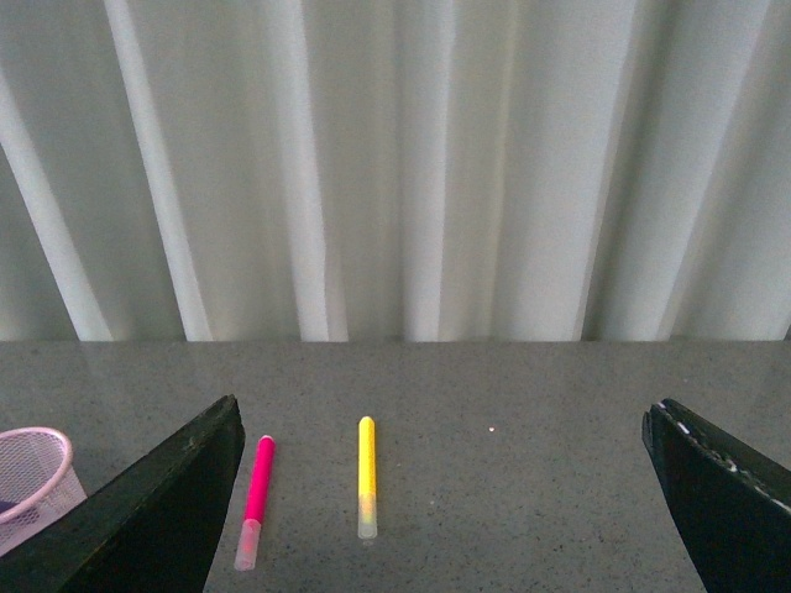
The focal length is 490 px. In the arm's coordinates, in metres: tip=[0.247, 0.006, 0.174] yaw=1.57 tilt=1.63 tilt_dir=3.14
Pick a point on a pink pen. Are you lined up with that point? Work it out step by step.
Pink pen: pixel (262, 468)
Spot straight below the gripper: below the picture
Gap right in the picture: about -0.136 m
Gap up in the picture: about 0.248 m
Picture right, in the arm's axes = (cos(yaw), sin(yaw)) = (cos(1.57), sin(1.57)) = (0.001, 1.000)
Picture up, in the arm's axes = (-sin(yaw), cos(yaw)) = (-1.000, 0.001)
Move = gap right * picture right + gap up * picture up = -0.136 * (0.001, 1.000) + 0.248 * (-1.000, 0.001) = (-0.248, -0.136) m
Goal = tip + move = (0.247, 0.006) + (-0.248, -0.136) = (-0.001, -0.130) m
Distance to move = sqrt((-0.248)^2 + (-0.136)^2) = 0.283 m
Lined up (within 0.02 m)? 0.283 >= 0.02, so no
